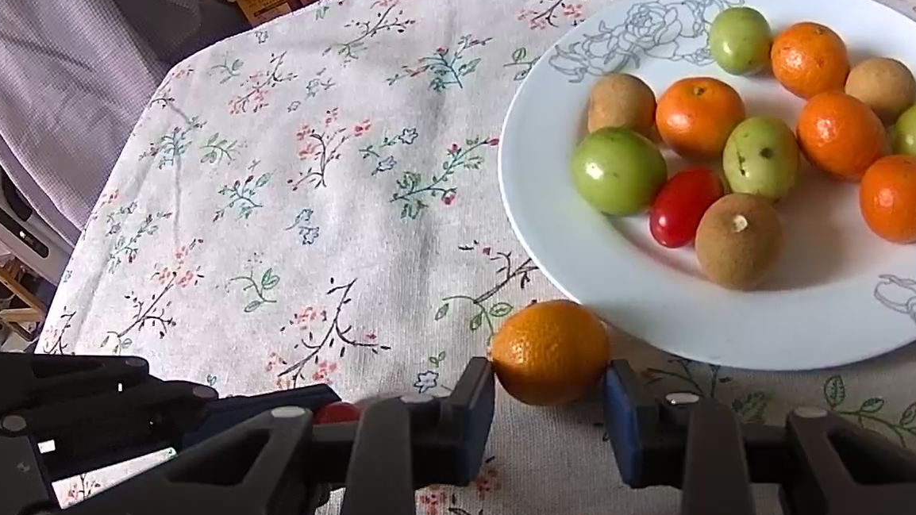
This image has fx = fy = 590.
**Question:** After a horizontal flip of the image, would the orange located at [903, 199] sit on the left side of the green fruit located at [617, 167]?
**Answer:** Yes.

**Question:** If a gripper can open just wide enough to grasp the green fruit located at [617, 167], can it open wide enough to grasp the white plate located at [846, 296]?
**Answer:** No.

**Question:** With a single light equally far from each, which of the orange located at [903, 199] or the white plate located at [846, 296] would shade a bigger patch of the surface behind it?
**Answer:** The white plate.

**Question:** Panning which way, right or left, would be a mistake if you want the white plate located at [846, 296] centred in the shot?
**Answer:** Left.

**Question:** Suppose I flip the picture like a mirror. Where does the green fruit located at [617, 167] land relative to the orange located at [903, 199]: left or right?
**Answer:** Right.

